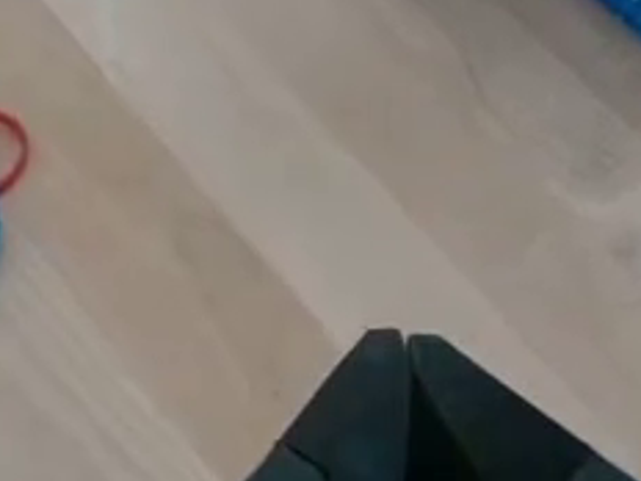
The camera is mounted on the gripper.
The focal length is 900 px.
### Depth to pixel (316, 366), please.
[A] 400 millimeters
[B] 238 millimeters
B

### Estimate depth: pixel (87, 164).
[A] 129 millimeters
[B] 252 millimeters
B

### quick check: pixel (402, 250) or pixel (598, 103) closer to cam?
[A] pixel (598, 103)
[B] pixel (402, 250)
B

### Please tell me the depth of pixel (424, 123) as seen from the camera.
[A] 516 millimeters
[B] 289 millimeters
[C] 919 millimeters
B

